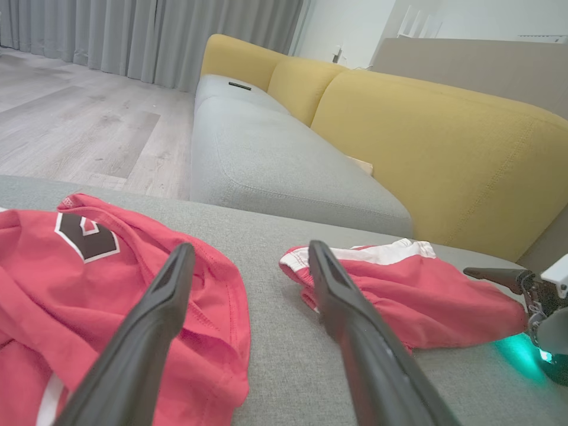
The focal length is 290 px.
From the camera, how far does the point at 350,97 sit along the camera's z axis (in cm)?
136.8

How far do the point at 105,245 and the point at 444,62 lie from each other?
154.4cm

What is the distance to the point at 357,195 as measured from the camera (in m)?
0.75

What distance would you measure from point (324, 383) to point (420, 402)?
0.18 metres

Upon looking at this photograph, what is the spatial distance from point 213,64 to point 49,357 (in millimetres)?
2898

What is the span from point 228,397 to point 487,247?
2.865 feet

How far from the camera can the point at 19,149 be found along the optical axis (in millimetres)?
1046

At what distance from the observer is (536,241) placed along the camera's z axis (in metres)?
0.87

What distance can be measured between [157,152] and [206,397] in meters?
1.52

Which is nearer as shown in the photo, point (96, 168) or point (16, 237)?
point (16, 237)

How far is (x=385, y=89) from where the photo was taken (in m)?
1.17

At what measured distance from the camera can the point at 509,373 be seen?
0.29m

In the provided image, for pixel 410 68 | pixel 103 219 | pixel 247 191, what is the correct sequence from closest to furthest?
pixel 103 219 < pixel 247 191 < pixel 410 68

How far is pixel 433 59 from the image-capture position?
1386 mm

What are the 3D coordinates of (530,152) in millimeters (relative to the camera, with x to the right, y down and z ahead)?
(547, -133, 695)

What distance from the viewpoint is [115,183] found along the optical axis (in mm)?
1073

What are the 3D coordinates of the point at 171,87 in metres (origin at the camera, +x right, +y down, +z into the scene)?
(-1.321, -1.491, 3.335)

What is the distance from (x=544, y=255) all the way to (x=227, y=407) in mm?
1025

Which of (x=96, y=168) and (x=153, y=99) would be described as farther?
(x=153, y=99)

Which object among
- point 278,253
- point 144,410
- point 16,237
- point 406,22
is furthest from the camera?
point 406,22

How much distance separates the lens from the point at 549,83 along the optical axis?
926 mm

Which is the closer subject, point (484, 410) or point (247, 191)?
point (484, 410)

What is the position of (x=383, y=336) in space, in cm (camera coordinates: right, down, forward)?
(2.3, 2.9, 6.9)
